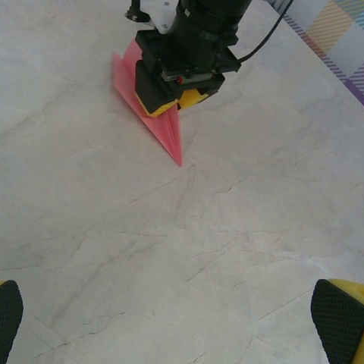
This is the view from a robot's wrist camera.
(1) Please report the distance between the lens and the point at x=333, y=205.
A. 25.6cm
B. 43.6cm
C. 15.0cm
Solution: B. 43.6cm
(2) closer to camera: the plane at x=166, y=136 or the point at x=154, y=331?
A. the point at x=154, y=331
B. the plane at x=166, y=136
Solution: A. the point at x=154, y=331
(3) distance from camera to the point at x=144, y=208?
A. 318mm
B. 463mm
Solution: A. 318mm
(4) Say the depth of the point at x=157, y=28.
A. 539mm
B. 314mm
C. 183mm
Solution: B. 314mm
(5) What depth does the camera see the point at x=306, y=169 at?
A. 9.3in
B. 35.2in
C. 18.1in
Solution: C. 18.1in
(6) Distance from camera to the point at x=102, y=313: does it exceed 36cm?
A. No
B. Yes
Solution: A. No
